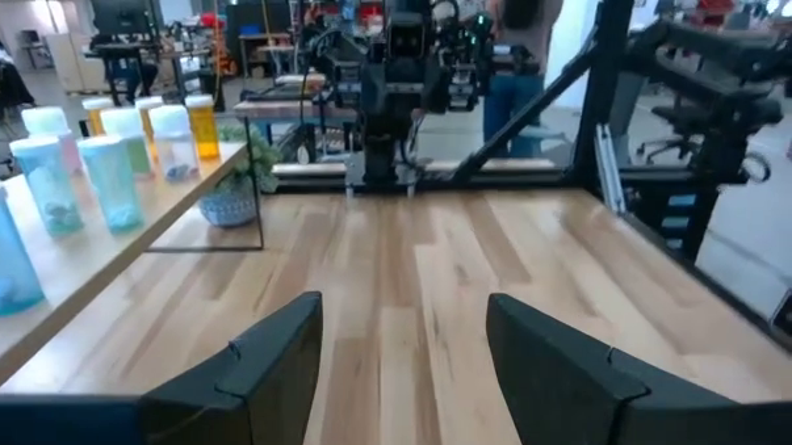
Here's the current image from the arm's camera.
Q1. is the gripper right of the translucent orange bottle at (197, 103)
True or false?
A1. True.

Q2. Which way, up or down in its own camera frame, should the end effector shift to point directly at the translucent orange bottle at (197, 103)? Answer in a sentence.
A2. For the fingers to point right at the translucent orange bottle at (197, 103), the wrist-cam view says move up.

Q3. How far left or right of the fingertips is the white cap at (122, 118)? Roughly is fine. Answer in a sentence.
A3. To line the gripper up with the white cap at (122, 118), it needs to move 9 inches to the left.

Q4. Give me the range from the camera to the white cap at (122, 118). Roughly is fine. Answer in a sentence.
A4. Relative to the camera, the white cap at (122, 118) sits at a depth of 15 inches.

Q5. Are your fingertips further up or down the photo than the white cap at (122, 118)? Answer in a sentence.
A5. The fingertips are further down in the photo.

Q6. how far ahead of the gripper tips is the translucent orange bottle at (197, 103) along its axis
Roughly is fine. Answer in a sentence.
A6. The translucent orange bottle at (197, 103) lies ahead of the gripper tips, along the gripper axis, by 14 inches.

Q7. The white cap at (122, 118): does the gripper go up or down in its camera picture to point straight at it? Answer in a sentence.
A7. In image space, the end effector points at the white cap at (122, 118) after moving up.

